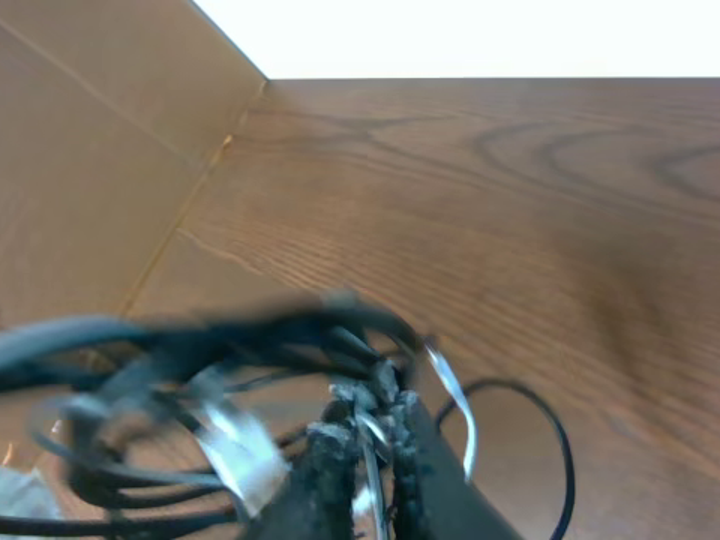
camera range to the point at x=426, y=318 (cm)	52.3
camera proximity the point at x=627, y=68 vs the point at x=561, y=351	point at x=561, y=351
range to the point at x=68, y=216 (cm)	77.5
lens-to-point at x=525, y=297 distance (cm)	47.2
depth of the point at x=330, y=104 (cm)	79.4
